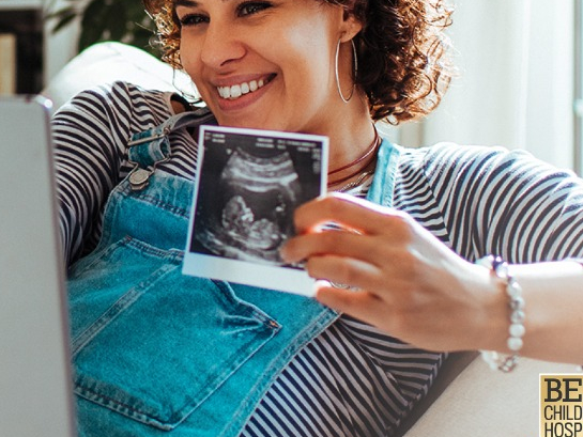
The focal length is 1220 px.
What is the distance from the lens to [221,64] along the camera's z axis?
1.26m

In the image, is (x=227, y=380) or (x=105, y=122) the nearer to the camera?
(x=227, y=380)

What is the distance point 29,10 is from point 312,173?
2637 millimetres

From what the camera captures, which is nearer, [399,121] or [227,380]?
[227,380]

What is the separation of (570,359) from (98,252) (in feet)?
1.77

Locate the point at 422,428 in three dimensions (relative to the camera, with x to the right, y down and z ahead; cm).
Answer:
(12, 20, 117)

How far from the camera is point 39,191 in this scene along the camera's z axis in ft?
2.70

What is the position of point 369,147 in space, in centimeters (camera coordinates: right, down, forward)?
(9, -8, 137)

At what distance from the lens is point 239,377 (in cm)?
115

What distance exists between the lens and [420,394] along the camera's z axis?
124 cm

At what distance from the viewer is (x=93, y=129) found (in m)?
1.33

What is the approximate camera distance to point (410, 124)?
7.35 feet

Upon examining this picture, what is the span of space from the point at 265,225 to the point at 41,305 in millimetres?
222

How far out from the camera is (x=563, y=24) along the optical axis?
2283 mm

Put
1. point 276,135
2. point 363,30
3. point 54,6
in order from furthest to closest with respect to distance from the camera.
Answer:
1. point 54,6
2. point 363,30
3. point 276,135

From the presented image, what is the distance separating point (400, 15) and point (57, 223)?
0.67 metres

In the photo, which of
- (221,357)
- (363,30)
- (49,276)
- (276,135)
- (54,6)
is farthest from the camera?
(54,6)

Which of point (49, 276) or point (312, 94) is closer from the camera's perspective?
point (49, 276)

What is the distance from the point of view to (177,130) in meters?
1.33

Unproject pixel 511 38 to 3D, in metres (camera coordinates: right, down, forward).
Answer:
(0.35, -0.29, 1.97)

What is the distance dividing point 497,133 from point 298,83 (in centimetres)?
82

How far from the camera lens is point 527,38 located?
2083 millimetres

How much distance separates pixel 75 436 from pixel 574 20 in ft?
5.69
